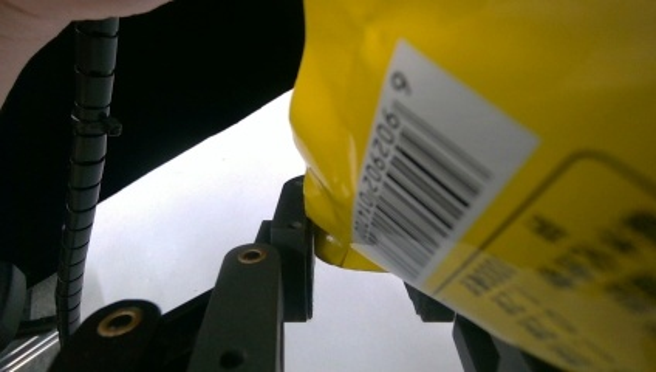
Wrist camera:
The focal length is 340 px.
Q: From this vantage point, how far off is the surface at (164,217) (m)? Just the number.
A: 0.327
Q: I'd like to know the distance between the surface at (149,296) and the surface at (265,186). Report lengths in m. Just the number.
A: 0.133
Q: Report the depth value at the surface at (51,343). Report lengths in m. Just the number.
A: 1.046
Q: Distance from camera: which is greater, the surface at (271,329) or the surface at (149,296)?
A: surface at (149,296)
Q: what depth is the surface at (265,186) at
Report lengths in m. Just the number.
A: 0.324
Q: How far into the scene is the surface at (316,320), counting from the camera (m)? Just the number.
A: 0.223
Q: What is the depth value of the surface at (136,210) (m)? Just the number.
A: 0.346
